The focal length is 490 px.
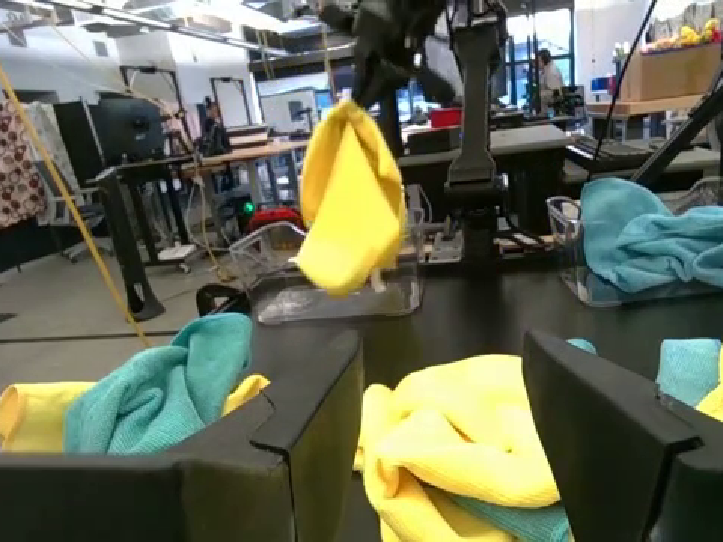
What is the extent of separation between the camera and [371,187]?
0.574m

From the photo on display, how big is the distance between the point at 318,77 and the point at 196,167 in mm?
1920

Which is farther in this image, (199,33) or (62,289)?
(199,33)

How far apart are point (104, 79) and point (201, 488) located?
6.101 m

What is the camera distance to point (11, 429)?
359 millimetres

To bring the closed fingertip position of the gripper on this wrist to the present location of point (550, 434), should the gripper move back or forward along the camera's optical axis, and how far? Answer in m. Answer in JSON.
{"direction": "back", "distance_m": 0.019}

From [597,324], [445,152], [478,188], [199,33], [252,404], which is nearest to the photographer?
[252,404]

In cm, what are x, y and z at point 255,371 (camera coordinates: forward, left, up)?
(54.1, 11.4, -10.9)

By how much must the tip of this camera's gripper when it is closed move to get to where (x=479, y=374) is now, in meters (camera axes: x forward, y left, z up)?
(0.210, -0.059, -0.048)

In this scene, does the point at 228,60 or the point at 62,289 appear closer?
the point at 62,289

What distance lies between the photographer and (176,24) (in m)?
5.115

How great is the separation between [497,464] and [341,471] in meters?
0.179

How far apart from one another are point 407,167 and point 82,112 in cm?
456.8

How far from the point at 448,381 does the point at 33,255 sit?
605.8cm

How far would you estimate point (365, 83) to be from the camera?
586mm

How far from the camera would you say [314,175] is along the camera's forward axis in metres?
0.601

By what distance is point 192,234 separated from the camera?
4.752m

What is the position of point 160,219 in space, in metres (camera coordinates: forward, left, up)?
(4.467, 1.762, 0.459)

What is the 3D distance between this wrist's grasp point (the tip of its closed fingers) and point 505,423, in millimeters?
187

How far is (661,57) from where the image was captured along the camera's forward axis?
75.17 inches

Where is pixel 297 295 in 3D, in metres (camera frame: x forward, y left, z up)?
(0.679, 0.086, -0.034)

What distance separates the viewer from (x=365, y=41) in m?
0.546

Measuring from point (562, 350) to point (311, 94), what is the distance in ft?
17.958

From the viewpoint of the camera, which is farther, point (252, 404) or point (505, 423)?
point (505, 423)

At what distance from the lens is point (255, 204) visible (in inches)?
192.11

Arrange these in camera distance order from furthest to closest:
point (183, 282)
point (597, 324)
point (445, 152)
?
point (183, 282), point (445, 152), point (597, 324)

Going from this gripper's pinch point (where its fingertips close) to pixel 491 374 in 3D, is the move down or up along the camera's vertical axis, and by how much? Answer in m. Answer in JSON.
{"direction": "down", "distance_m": 0.047}
